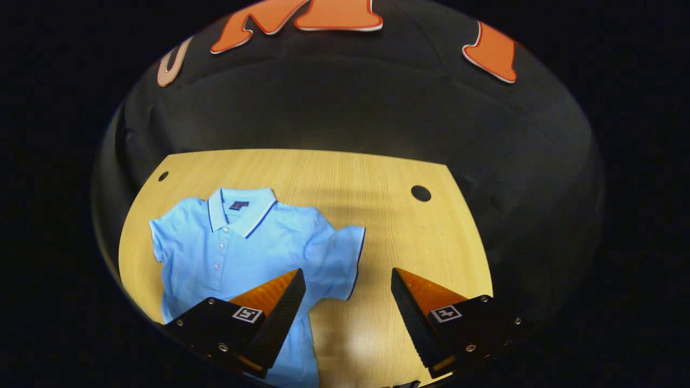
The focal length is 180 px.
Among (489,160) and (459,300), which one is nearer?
(459,300)

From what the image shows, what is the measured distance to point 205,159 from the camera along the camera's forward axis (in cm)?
40.8

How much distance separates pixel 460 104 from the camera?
9.96 inches

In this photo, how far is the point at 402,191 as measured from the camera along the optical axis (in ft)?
1.215

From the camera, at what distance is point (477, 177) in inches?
16.10

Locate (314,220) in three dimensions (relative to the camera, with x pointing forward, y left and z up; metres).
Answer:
(0.299, 0.056, -0.044)

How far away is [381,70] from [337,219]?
0.325 m

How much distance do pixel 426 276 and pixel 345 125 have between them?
38.3 centimetres

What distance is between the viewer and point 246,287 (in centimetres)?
19.6

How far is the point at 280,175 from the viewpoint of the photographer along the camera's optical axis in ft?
1.242

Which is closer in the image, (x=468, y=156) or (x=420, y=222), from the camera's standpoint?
(x=420, y=222)

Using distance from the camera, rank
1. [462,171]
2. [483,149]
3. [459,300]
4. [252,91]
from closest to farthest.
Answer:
[459,300]
[252,91]
[483,149]
[462,171]

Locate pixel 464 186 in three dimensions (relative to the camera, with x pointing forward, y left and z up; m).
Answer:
(0.460, -0.381, 0.043)

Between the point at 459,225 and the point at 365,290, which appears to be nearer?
the point at 365,290

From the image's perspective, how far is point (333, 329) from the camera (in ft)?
0.562

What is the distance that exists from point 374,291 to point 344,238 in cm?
11.1

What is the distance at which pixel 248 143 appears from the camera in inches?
16.59

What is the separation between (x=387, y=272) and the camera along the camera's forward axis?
0.240 meters

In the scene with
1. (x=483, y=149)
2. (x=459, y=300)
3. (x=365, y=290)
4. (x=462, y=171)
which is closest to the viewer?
(x=459, y=300)

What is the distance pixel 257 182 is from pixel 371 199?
259 mm

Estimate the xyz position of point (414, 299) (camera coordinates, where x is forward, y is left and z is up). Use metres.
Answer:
(0.087, -0.044, -0.074)

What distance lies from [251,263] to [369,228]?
0.213m

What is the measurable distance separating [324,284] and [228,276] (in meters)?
0.161
